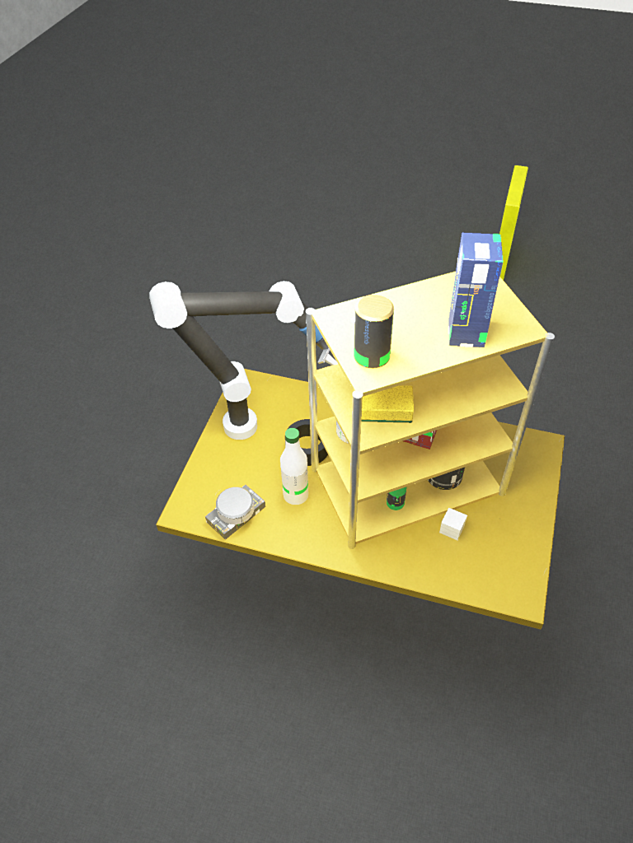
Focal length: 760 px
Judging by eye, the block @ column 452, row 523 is 1.7 metres from the camera.
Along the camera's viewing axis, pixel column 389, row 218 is 3.6 metres out.
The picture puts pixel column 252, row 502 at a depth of 1.7 metres.
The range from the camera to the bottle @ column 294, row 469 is 1.7 metres.
